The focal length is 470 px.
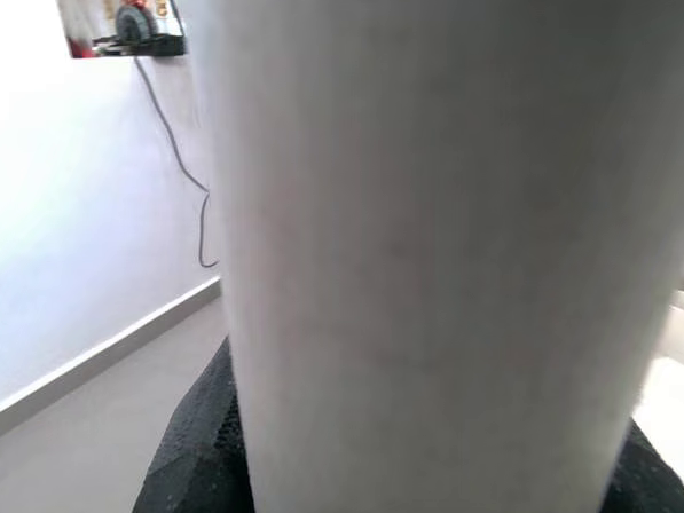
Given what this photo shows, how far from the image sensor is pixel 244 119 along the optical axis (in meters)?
0.046

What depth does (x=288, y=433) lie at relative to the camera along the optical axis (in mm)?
61

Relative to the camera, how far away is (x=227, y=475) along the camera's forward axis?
64 mm

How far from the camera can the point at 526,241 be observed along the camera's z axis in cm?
4.5

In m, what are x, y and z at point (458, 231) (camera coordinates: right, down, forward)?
(0.011, -0.002, 0.045)

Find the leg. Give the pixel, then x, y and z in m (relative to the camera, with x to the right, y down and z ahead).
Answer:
(430,244), at (0.009, -0.001, 0.046)

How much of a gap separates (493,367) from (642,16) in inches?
1.39

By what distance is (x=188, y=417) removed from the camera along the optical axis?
6.7 cm

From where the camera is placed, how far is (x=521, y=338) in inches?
1.94

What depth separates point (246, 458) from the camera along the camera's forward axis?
0.217 feet

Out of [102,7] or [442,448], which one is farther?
[102,7]

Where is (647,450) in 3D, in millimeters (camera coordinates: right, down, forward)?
(43, 27, 65)

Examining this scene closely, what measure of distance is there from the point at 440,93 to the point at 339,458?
46mm

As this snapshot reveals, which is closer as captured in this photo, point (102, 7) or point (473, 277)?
point (473, 277)

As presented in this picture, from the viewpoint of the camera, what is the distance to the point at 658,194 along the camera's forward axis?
45 mm
